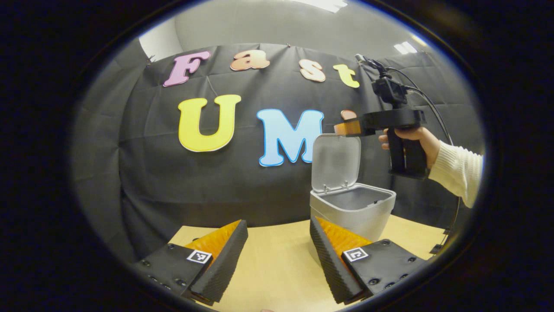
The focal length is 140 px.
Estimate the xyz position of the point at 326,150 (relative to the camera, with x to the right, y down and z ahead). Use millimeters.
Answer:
(176, -39, 450)

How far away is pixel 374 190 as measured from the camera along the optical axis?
0.377 m

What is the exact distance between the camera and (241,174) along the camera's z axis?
66.8 centimetres

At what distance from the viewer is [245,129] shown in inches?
26.36

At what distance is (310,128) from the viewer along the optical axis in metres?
0.747

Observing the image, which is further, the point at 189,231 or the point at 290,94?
the point at 290,94

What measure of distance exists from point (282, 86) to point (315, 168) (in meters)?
0.609

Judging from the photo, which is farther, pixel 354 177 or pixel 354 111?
pixel 354 111

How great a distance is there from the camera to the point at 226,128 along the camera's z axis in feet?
2.114

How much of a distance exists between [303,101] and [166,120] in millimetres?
810

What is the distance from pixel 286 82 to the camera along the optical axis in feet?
2.409

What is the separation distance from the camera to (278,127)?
0.696m

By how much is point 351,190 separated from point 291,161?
0.358 meters

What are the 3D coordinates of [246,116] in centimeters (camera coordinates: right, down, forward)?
(-14.8, -25.4, 67.2)

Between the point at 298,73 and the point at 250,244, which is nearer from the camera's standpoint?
the point at 250,244

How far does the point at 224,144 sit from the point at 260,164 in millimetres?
211

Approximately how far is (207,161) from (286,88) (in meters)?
0.649

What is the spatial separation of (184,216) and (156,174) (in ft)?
0.984

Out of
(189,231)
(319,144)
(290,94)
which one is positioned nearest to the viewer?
(319,144)

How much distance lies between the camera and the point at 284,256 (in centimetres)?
41.6

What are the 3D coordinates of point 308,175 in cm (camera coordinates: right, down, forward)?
(18.4, 9.4, 74.6)

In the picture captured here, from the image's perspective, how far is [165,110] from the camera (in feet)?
1.801

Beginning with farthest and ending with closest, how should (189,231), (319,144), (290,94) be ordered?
(290,94), (189,231), (319,144)
